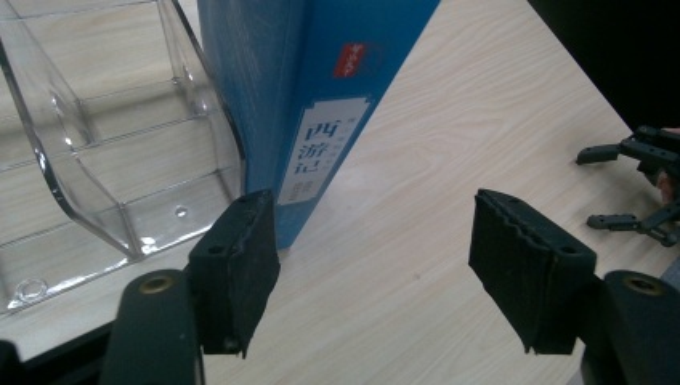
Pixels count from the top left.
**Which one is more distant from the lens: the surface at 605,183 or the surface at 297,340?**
The surface at 605,183

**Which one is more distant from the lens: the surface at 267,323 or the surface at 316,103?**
The surface at 267,323

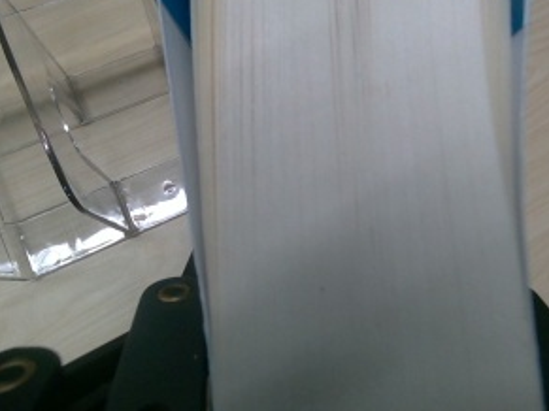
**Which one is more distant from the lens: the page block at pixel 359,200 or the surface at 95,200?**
The surface at 95,200

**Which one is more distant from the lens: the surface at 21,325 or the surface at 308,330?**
The surface at 21,325

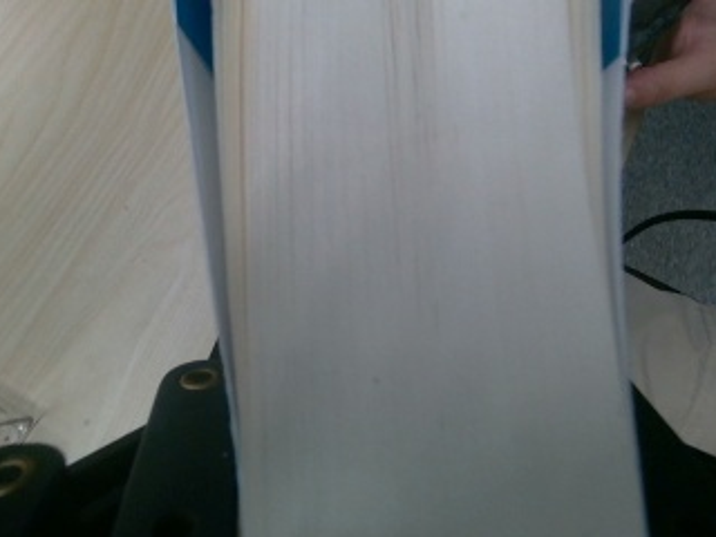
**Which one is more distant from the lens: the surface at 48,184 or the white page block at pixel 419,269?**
The surface at 48,184

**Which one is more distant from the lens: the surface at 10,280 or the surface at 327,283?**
The surface at 10,280

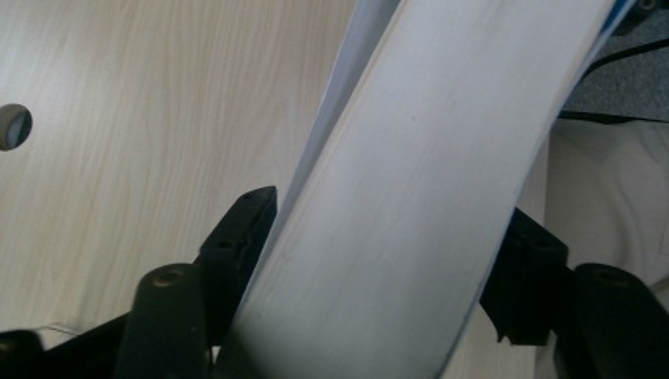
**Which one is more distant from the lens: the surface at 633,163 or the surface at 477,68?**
The surface at 633,163

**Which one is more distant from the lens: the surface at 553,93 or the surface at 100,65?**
The surface at 100,65

